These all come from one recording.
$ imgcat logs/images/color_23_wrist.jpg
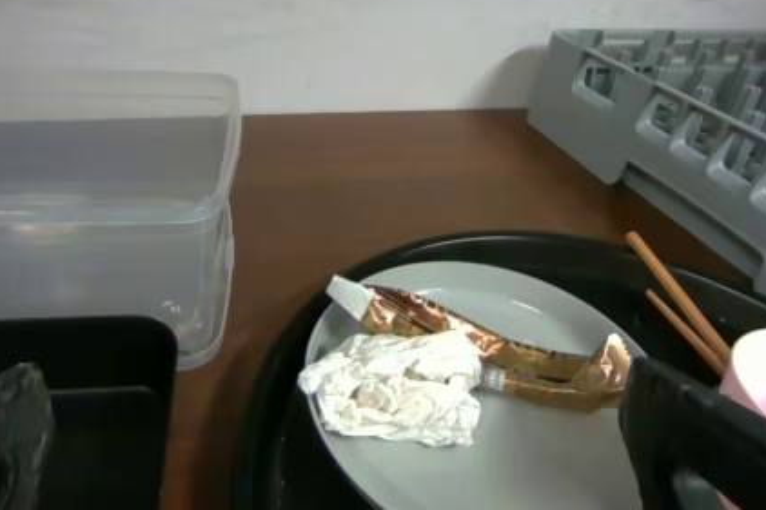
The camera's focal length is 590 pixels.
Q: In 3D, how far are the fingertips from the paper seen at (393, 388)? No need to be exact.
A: 8 in
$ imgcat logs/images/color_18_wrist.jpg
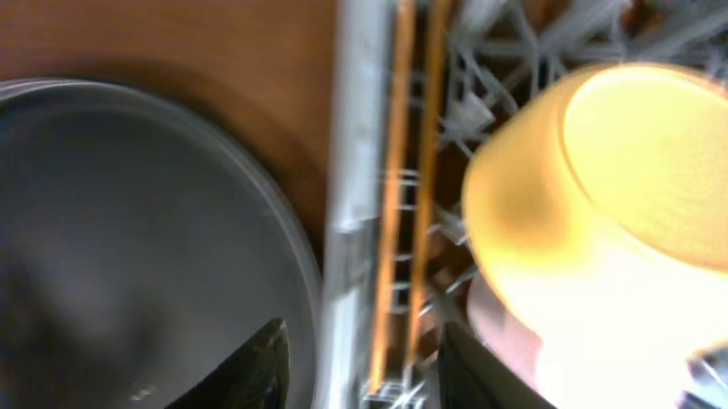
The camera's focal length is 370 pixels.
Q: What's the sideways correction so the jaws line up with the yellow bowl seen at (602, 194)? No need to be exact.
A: right 3 in
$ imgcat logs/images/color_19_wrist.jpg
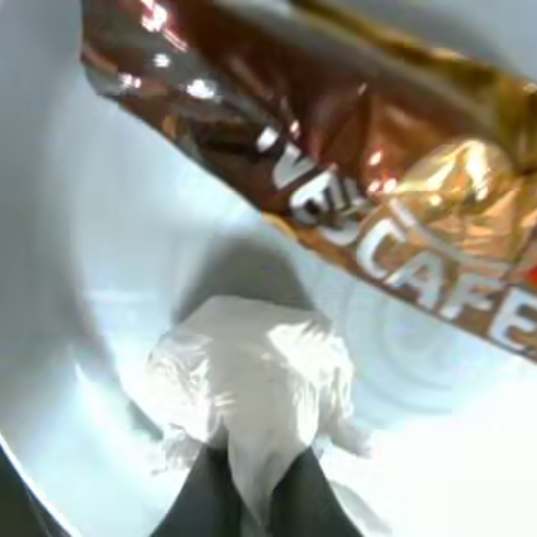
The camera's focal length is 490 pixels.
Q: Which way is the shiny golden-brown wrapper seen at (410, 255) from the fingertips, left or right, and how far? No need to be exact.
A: right 1 in
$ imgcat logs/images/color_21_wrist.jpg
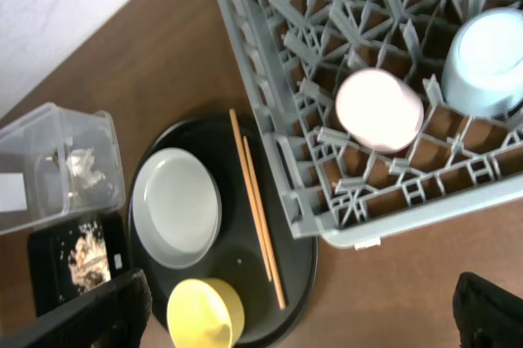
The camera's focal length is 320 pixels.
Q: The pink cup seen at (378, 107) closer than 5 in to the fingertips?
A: no
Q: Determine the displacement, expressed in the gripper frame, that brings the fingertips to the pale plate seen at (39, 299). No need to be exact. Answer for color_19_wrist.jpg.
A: left 2 in, then up 1 in, then forward 1 in
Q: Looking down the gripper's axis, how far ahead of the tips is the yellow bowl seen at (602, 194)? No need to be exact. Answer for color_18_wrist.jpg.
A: 1 in
